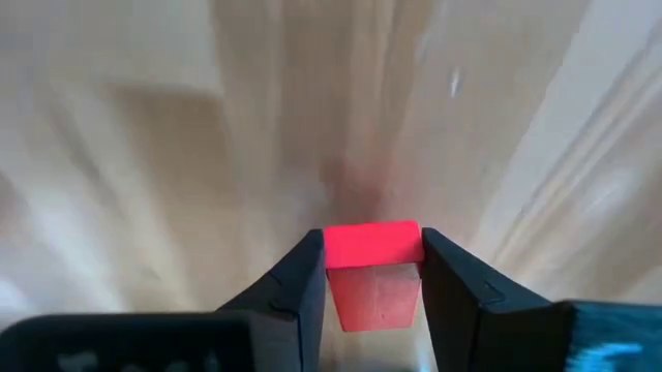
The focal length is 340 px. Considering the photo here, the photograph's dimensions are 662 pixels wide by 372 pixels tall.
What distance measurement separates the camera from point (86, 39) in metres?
0.088

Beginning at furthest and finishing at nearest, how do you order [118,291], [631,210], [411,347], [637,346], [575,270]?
[411,347], [118,291], [575,270], [631,210], [637,346]

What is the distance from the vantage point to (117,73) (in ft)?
0.308

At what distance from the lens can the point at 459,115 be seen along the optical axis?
9.7cm

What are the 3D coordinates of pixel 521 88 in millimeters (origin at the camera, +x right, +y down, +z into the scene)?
(50, -27, 91)

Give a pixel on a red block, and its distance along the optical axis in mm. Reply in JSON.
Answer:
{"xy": [374, 271], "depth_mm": 99}

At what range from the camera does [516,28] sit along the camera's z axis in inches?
3.18

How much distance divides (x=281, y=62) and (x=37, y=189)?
0.112m

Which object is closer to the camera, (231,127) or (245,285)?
(231,127)

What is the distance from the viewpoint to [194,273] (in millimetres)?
160

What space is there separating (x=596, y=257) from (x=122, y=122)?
184mm

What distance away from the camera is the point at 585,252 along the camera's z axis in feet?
0.442

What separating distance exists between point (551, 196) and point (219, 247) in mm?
131

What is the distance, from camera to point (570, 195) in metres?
0.115

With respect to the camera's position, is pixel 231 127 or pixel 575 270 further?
pixel 575 270

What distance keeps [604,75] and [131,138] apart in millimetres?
140

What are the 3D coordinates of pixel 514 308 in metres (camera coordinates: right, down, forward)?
(0.032, 0.022, 0.061)

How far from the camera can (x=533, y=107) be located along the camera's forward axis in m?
0.094
